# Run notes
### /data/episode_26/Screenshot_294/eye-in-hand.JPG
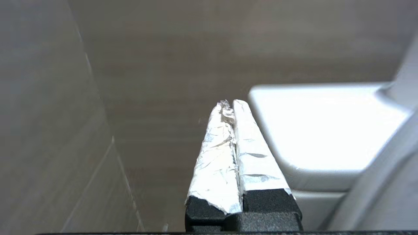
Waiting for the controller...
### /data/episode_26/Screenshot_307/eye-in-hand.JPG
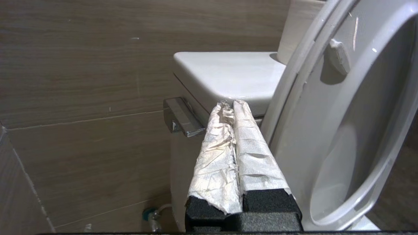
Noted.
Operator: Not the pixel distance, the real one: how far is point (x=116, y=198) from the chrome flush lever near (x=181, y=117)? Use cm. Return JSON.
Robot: {"value_cm": 48.7}
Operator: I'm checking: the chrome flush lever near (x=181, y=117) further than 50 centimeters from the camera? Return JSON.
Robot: {"value": false}
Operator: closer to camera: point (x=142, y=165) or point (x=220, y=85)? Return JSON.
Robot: {"value": "point (x=220, y=85)"}
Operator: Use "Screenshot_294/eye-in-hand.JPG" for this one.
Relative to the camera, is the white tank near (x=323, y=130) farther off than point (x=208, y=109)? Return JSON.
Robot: {"value": false}
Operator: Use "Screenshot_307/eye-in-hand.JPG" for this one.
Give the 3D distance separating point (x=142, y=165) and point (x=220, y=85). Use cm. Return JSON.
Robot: {"value_cm": 44.7}
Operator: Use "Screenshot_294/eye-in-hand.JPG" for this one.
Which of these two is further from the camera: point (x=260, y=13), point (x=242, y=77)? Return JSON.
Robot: {"value": "point (x=242, y=77)"}
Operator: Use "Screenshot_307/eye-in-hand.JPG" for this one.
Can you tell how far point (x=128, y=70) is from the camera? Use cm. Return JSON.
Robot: {"value_cm": 43.4}
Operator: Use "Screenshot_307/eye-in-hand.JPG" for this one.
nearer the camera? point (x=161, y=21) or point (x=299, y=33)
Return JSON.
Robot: {"value": "point (x=299, y=33)"}
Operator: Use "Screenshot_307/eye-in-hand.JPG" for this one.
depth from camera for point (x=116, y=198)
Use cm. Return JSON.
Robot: {"value_cm": 60.0}
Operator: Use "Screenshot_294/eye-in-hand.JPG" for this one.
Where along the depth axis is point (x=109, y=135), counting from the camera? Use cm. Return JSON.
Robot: {"value_cm": 47.0}
